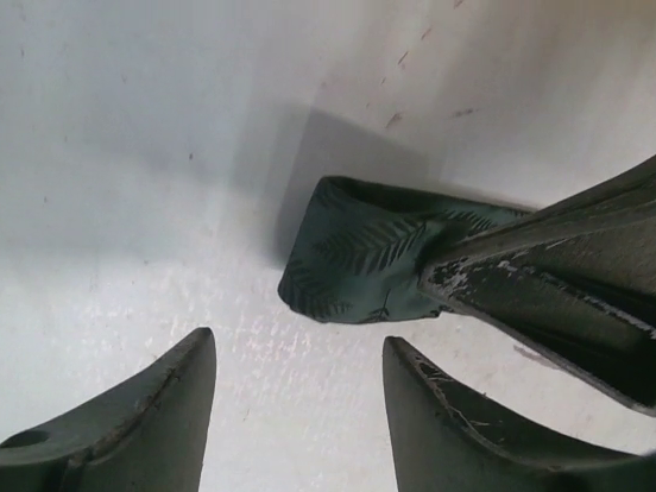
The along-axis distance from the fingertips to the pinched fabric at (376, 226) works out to 37 mm.
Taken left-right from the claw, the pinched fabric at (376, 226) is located 25 mm to the right.
